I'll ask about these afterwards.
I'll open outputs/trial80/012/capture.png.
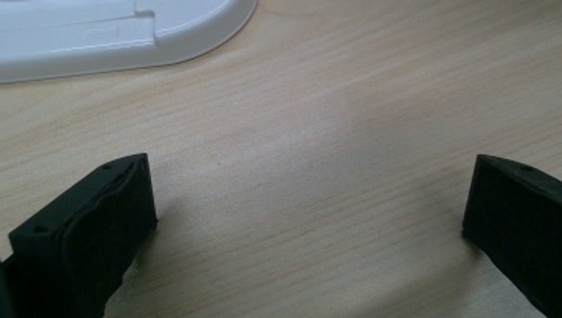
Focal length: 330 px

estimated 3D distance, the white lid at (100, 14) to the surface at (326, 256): 12.4 cm
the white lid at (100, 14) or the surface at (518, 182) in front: the surface at (518, 182)
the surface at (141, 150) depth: 11.3 cm
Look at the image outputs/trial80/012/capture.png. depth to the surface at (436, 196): 10.6 cm
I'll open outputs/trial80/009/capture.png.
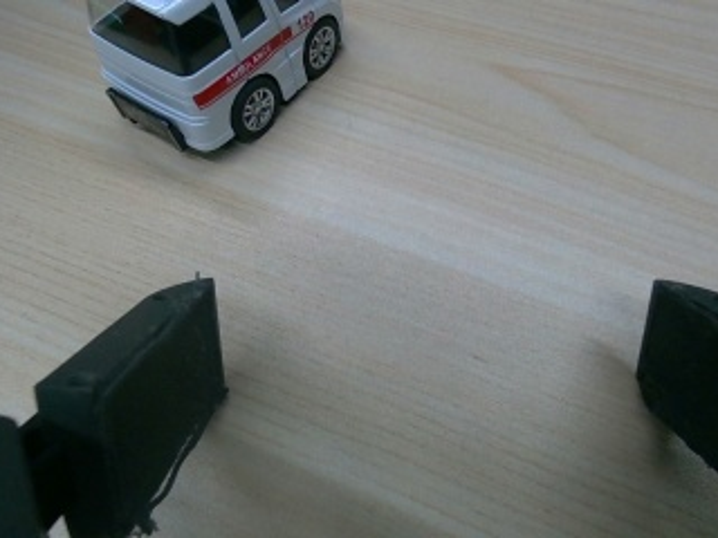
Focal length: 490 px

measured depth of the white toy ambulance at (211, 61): 11.1 cm
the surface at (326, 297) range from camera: 11.0 cm
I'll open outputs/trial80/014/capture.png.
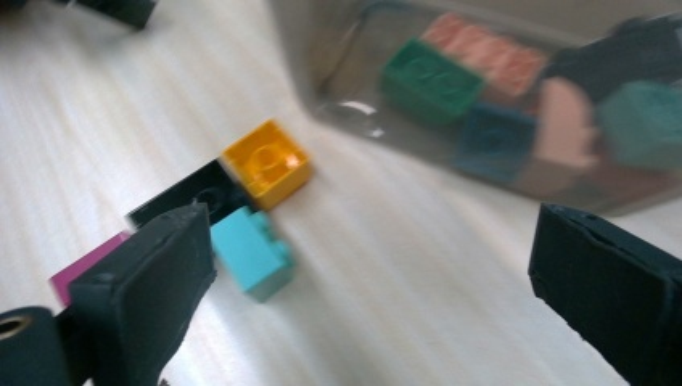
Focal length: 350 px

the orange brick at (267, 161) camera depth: 17.5 cm
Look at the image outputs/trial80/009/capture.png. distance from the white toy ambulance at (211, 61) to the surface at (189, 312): 6.5 cm
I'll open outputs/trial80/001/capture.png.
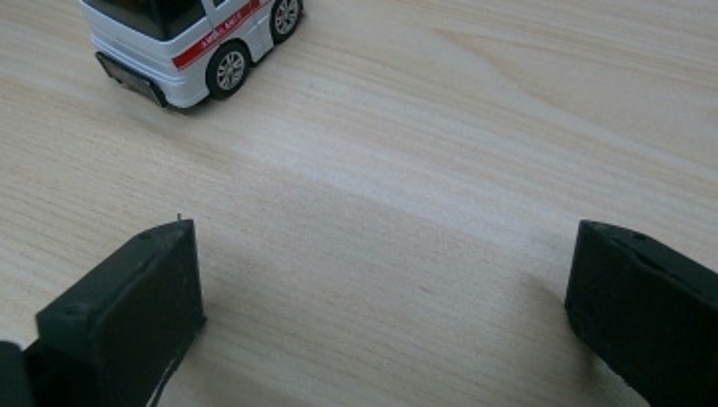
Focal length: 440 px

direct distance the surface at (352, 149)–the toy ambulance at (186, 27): 5.3 cm
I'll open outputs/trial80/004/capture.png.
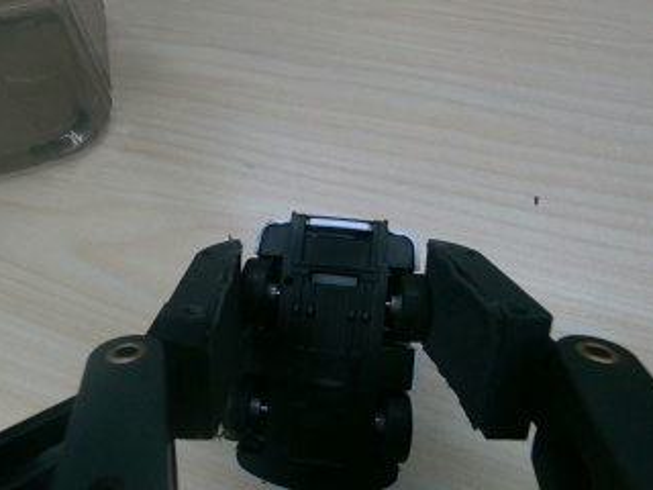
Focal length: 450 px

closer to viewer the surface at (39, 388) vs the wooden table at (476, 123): the surface at (39, 388)
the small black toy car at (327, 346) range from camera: 9.2 cm
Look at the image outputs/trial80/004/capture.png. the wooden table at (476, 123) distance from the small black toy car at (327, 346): 14.7 cm
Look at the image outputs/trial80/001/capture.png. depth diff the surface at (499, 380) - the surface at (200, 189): -2.2 cm
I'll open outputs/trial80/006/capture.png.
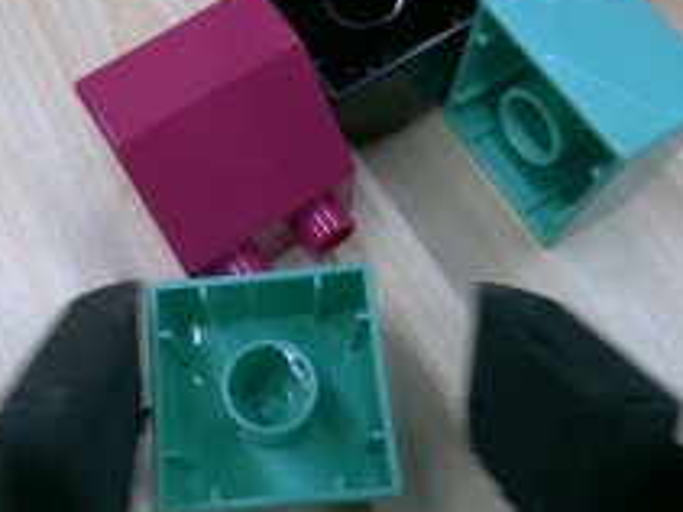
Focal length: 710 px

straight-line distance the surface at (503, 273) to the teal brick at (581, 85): 3.6 cm
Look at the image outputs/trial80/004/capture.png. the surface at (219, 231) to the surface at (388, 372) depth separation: 8.0 cm
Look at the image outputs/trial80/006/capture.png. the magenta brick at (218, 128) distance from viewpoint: 10.2 cm
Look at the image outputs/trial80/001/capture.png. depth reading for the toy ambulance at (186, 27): 10.9 cm
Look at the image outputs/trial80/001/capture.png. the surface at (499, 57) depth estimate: 14.2 cm
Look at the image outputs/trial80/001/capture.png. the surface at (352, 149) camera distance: 12.3 cm
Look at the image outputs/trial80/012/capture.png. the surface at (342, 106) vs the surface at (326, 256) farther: the surface at (342, 106)
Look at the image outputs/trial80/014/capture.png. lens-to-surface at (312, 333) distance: 15.7 cm
